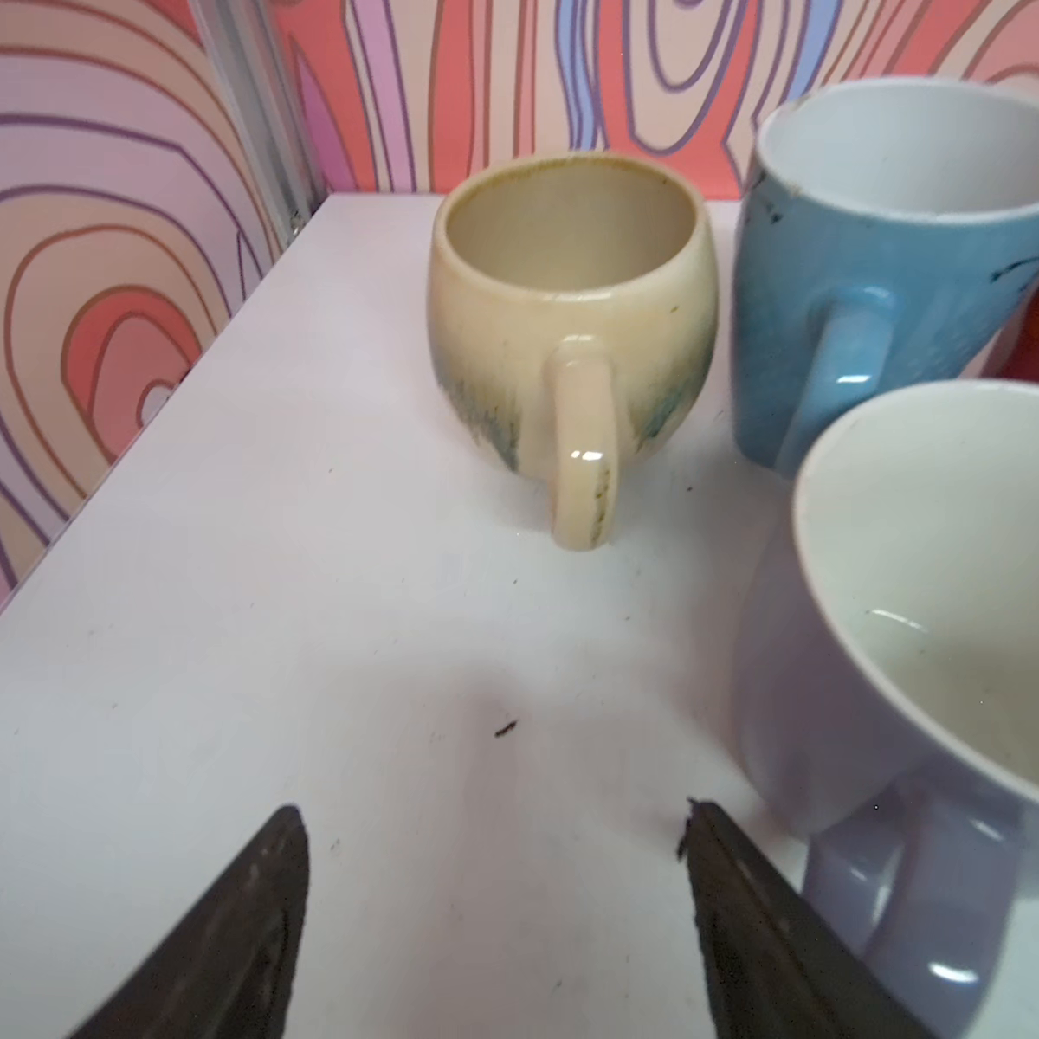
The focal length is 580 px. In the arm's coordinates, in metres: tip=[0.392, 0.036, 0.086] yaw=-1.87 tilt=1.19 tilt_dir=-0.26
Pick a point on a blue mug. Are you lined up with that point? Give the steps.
Blue mug: pixel (921, 185)
Where the gripper would land if it went straight down: (516, 925)
Error right in the picture ≈ 0.140 m
Error up in the picture ≈ 0.171 m
Picture right, in the arm's axes = (cos(yaw), sin(yaw)) = (cos(-1.87), sin(-1.87)) = (-0.295, -0.956)
Picture up, in the arm's axes = (-sin(yaw), cos(yaw)) = (0.956, -0.295)
Move = error right × picture right + error up × picture up = 0.140 × (-0.295, -0.956) + 0.171 × (0.956, -0.295) = (0.122, -0.184) m
Target = tip + move = (0.392, 0.036) + (0.122, -0.184) = (0.514, -0.148) m
Distance to move = √(0.122² + (-0.184)²) = 0.221 m
Lined up (within 0.02 m)? 0.221 ≥ 0.02, so no
